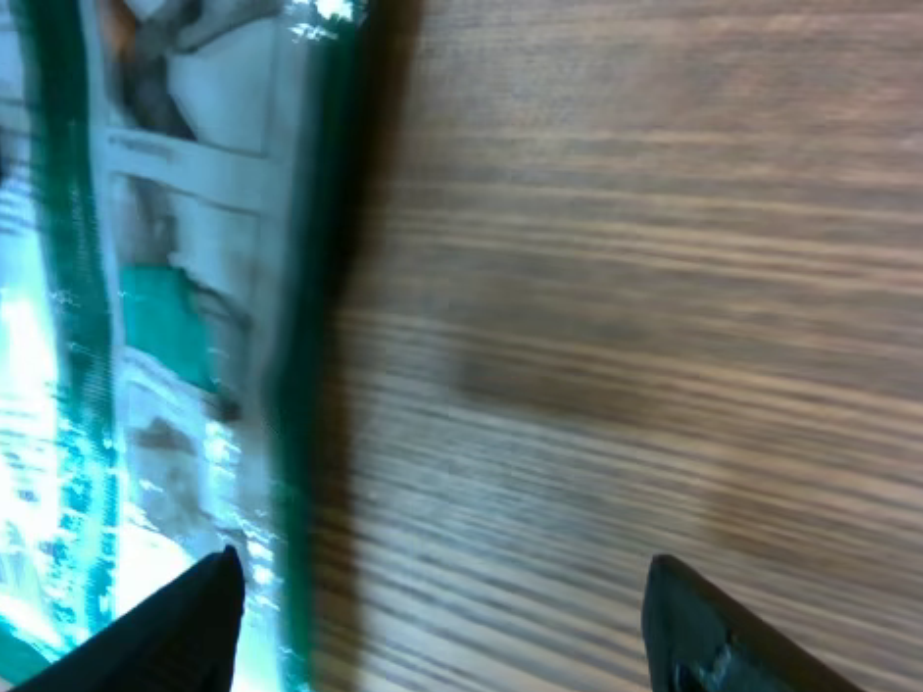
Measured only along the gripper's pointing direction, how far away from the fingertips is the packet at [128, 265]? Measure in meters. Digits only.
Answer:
0.058
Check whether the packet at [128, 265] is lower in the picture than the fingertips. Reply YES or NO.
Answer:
NO
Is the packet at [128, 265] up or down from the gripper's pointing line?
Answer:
up
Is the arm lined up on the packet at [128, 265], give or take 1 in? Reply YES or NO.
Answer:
NO
